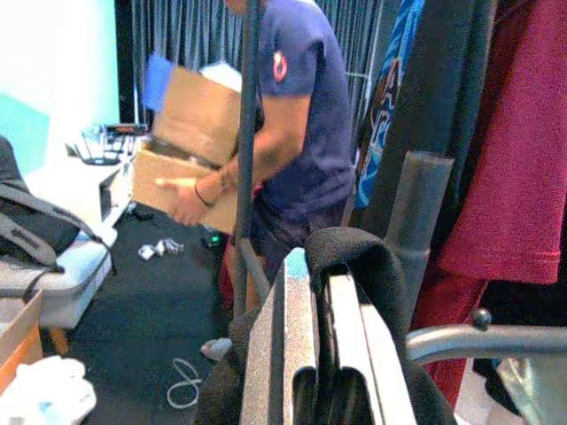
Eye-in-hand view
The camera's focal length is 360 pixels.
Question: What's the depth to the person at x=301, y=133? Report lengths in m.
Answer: 0.780 meters.

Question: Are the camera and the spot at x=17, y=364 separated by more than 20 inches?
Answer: Yes.

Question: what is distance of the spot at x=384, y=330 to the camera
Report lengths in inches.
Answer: 3.0 inches.

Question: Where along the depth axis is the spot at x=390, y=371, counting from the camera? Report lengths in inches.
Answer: 2.7 inches.

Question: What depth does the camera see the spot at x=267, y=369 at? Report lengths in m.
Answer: 0.069 meters.

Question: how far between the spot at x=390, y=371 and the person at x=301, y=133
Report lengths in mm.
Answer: 741 millimeters.

